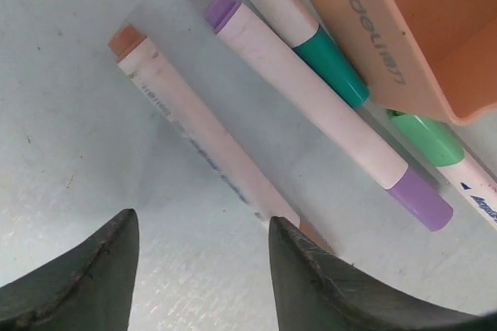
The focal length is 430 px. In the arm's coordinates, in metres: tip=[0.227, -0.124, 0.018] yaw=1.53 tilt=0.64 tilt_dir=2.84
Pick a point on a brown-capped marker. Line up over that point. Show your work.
Brown-capped marker: pixel (199, 125)
Spot straight below the gripper: (194, 215)
Error right in the image ~ 0.001 m
Error up in the image ~ 0.035 m
Image right, in the arm's axes = (cos(yaw), sin(yaw)) = (cos(1.53), sin(1.53)) = (0.041, 0.999)
Image up, in the arm's axes = (-sin(yaw), cos(yaw)) = (-0.999, 0.041)
Move = error right * image right + error up * image up = 0.001 * (0.041, 0.999) + 0.035 * (-0.999, 0.041) = (-0.035, 0.002) m
Target = tip + move = (0.227, -0.124) + (-0.035, 0.002) = (0.192, -0.122) m
Distance to move = sqrt((-0.035)**2 + 0.002**2) = 0.035 m
Lined up before moving (within 0.02 m)? 0.035 >= 0.02, so no
